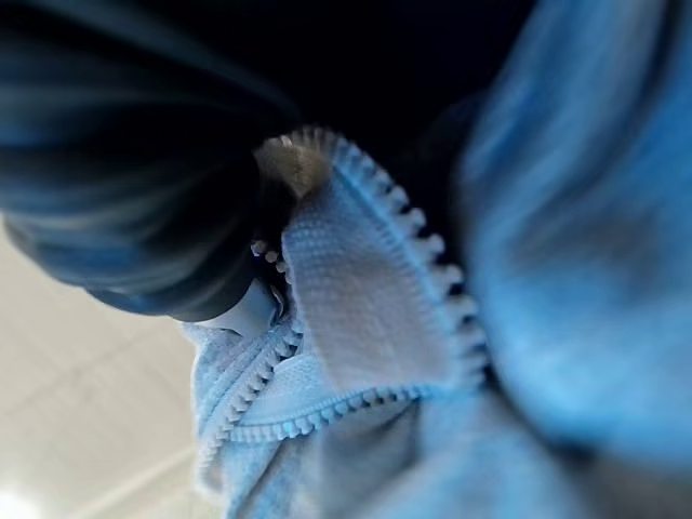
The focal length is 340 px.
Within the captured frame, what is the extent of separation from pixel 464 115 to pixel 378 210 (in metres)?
0.028

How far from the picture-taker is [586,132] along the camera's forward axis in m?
0.052

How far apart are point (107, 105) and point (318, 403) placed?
7.3 centimetres

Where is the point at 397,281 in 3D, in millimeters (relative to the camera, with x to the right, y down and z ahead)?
(14, 1, 69)

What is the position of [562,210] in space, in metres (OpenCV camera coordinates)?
(0.036, -0.010, 0.053)

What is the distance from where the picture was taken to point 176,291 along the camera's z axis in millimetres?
80

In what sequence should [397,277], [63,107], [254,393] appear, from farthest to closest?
[254,393], [397,277], [63,107]

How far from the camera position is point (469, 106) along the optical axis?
0.238 ft

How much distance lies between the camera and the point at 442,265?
0.065 m

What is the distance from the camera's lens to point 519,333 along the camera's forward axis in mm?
55

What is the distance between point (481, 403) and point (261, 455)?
0.059 metres

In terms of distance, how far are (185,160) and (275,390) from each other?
62 mm

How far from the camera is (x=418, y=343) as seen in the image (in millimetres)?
66

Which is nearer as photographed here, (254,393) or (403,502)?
(403,502)

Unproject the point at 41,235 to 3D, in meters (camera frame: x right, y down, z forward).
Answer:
(-0.053, -0.008, 0.063)

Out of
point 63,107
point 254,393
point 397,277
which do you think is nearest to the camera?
point 63,107

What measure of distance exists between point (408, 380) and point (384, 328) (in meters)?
0.011

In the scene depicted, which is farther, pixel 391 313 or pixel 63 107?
pixel 391 313

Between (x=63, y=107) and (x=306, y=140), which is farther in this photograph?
(x=306, y=140)

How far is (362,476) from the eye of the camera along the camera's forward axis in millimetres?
71

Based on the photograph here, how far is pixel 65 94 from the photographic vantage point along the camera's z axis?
0.045m

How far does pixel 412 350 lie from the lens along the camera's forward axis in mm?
67
